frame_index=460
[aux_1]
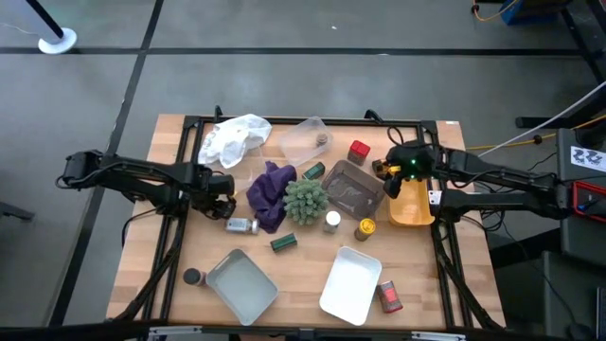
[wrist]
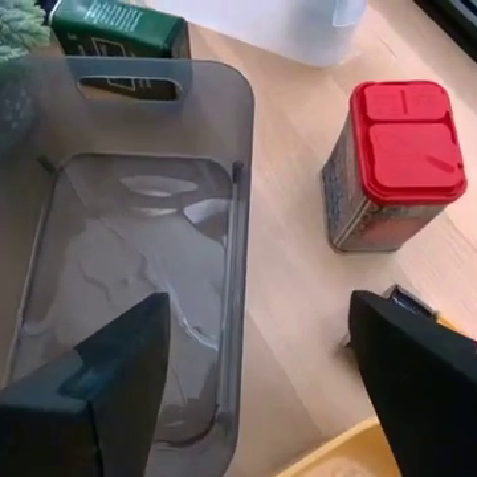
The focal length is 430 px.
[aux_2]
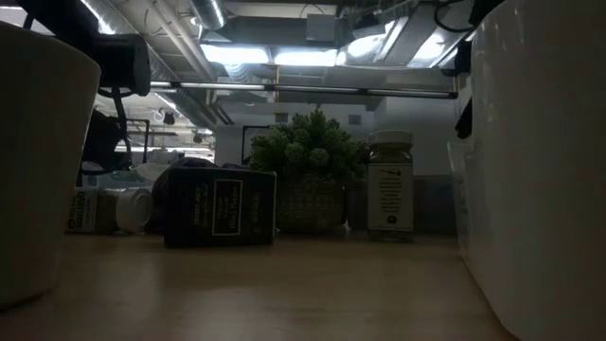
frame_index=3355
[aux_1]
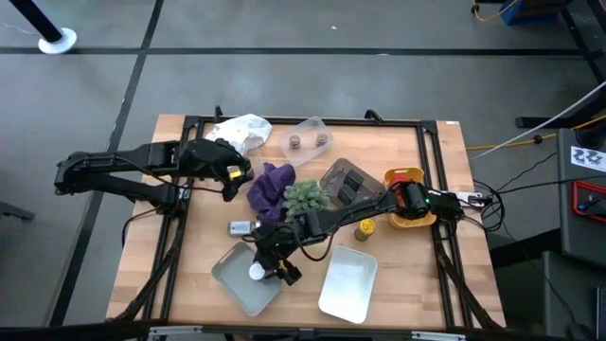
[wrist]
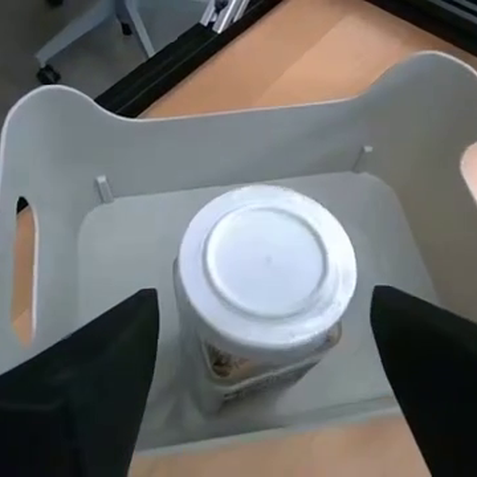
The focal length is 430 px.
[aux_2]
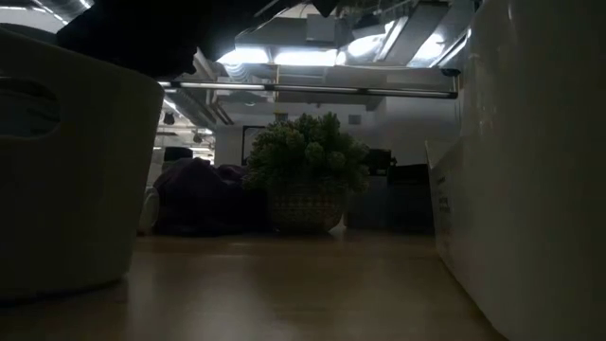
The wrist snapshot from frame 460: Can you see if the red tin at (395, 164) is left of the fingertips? no
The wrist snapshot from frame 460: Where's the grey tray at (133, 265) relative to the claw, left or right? left
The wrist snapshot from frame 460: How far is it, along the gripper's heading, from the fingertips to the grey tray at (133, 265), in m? 0.150
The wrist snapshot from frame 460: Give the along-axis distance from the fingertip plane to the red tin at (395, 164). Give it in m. 0.103
